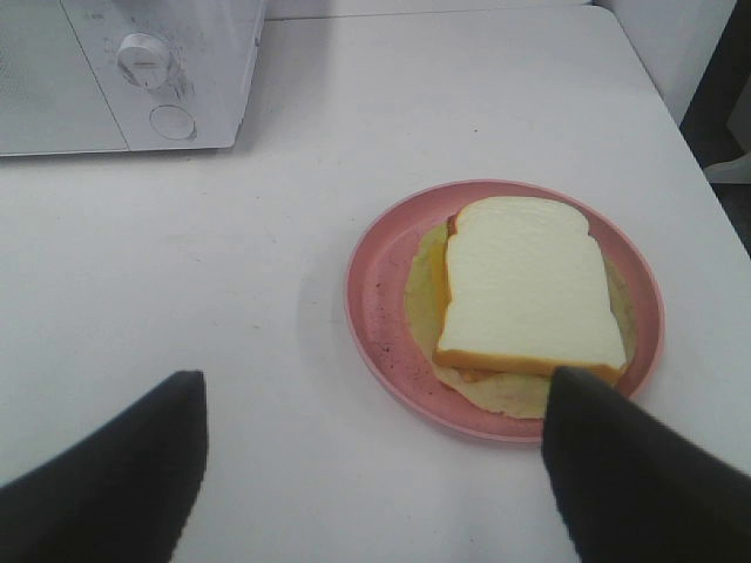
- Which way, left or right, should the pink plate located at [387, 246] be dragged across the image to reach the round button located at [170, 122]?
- left
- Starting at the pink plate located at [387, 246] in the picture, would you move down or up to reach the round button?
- up
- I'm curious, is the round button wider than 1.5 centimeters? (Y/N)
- Y
